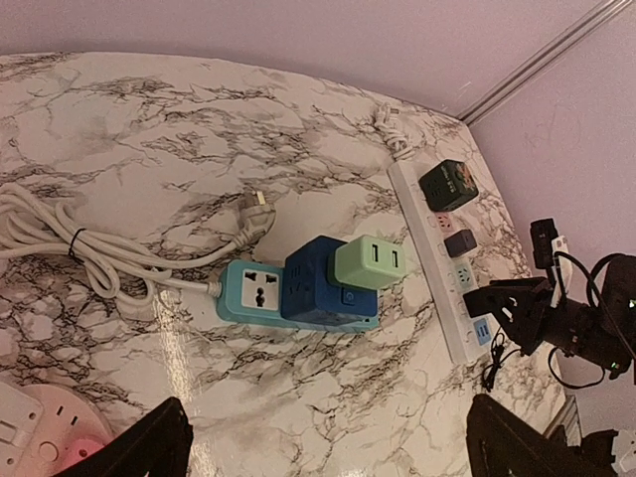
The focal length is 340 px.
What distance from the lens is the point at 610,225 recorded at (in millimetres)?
513

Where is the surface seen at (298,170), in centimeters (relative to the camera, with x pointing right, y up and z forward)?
(-3.1, 9.1, 40.3)

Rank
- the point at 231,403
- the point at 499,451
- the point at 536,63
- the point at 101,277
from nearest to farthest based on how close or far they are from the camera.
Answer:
1. the point at 499,451
2. the point at 101,277
3. the point at 231,403
4. the point at 536,63

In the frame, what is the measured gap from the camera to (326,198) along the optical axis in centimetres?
40.8

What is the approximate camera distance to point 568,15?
17.64 inches

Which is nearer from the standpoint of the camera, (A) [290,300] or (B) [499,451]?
(B) [499,451]

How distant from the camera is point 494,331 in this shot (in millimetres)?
468

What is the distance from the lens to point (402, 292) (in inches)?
16.24

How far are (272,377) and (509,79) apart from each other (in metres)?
0.78

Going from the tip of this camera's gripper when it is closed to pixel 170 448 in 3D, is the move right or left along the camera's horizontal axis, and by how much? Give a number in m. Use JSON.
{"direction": "left", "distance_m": 0.047}

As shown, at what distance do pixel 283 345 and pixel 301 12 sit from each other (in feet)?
1.40

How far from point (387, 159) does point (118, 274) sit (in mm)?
406

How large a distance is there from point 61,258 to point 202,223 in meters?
0.14

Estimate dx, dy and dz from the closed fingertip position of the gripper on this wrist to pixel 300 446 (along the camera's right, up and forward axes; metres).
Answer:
(-0.023, -0.135, 0.182)

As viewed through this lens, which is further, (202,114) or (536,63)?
(536,63)

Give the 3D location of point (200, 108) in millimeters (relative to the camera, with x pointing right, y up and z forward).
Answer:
(-149, 164, 363)

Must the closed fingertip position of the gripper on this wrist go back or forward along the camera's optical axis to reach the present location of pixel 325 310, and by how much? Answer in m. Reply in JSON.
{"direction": "forward", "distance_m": 0.152}

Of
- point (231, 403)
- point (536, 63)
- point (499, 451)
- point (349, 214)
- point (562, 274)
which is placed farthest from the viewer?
point (536, 63)

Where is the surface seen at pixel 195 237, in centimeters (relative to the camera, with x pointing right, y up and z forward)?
(-12.3, 0.8, 30.5)

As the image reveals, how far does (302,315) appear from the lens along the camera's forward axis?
26.1cm

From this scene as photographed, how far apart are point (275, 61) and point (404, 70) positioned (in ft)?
0.81

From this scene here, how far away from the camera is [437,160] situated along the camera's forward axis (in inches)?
23.21

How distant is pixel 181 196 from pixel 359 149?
27.2 centimetres

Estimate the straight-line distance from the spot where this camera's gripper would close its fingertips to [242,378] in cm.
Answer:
20.7

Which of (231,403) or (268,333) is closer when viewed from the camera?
(231,403)

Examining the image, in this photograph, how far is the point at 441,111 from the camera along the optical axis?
0.72 m

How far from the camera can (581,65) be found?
506mm
